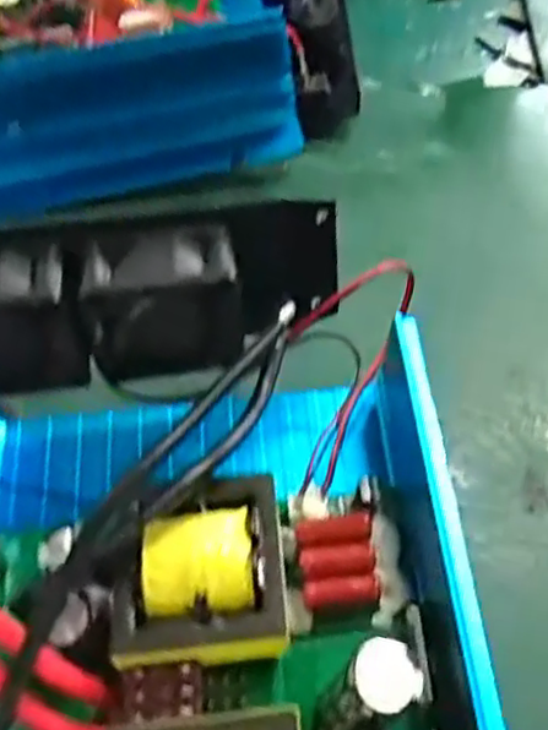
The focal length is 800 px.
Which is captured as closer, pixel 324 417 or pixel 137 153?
pixel 324 417

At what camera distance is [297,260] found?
0.772 ft

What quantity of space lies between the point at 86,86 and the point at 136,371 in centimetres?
14.0

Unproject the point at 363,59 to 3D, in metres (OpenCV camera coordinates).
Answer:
(0.043, -0.145, 0.372)

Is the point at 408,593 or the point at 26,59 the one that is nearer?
the point at 408,593

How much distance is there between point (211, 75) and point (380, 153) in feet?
0.273

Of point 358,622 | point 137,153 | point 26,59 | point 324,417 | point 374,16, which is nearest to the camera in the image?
point 358,622

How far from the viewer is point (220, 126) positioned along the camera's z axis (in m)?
0.332

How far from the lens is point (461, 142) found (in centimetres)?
35.3

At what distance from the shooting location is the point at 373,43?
1.250 ft

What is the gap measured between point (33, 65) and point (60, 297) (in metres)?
0.147

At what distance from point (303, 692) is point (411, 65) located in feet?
0.961

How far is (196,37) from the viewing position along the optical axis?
0.988 feet

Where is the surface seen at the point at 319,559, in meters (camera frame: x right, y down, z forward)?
(0.013, 0.054, 0.229)

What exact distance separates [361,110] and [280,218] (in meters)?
0.156

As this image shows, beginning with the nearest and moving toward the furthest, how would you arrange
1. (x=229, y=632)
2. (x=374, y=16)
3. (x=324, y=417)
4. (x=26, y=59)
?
(x=229, y=632) → (x=324, y=417) → (x=26, y=59) → (x=374, y=16)

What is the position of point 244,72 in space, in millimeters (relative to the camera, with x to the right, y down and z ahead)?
(-11, -114, 311)

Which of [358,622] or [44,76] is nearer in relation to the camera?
[358,622]

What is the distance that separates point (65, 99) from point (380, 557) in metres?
0.211

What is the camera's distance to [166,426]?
28.0cm

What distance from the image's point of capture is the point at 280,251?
0.232m

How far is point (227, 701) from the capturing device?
223 mm

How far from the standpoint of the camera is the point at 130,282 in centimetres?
20.6
